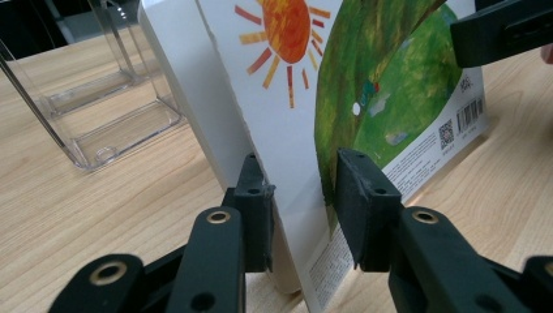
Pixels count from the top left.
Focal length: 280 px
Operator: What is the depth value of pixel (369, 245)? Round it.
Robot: 0.08 meters
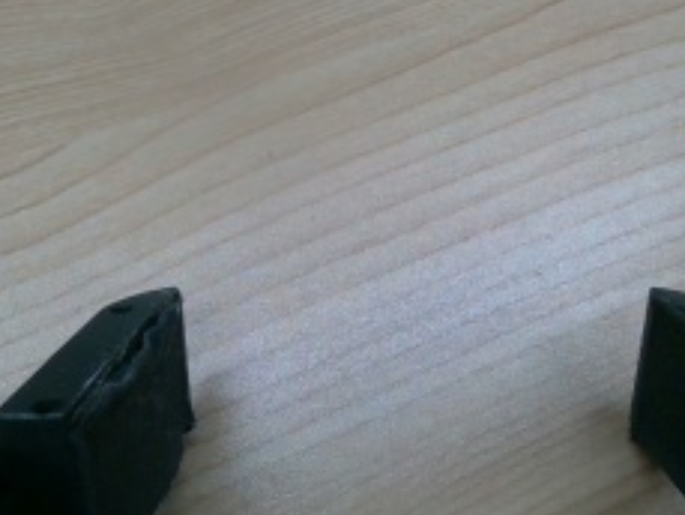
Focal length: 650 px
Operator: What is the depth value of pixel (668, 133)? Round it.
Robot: 0.14 meters
